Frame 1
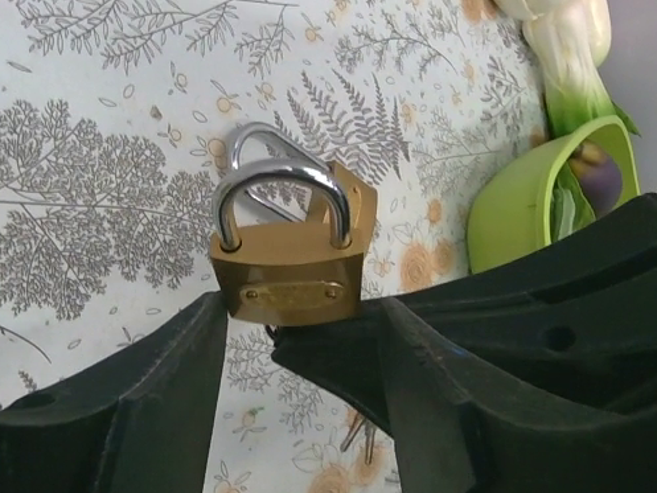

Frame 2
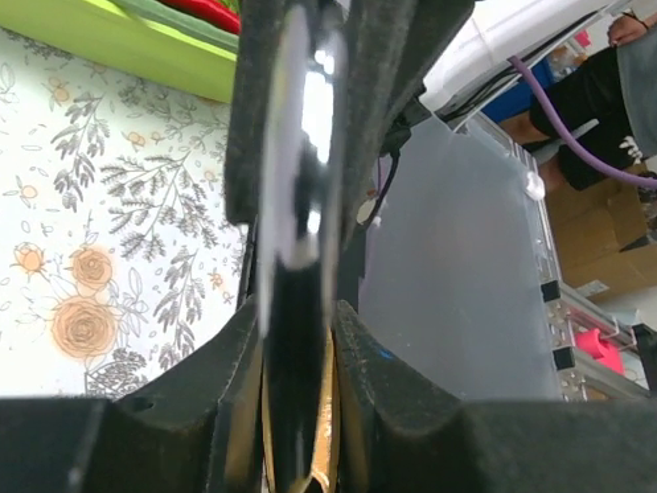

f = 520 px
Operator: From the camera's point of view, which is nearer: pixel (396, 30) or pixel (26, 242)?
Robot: pixel (396, 30)
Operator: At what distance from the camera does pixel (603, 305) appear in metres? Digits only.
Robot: 2.186
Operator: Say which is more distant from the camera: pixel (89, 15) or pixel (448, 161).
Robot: pixel (448, 161)
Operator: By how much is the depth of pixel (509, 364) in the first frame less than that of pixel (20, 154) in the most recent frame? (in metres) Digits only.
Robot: 0.194
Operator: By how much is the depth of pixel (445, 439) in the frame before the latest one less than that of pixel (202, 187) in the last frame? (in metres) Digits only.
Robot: 0.351
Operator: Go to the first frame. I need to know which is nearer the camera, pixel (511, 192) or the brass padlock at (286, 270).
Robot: brass padlock at (286, 270)
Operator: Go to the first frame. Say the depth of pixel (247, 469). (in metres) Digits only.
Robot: 0.277
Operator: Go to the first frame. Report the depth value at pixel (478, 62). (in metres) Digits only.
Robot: 0.486
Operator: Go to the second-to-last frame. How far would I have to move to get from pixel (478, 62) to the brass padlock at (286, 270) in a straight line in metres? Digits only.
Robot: 0.419
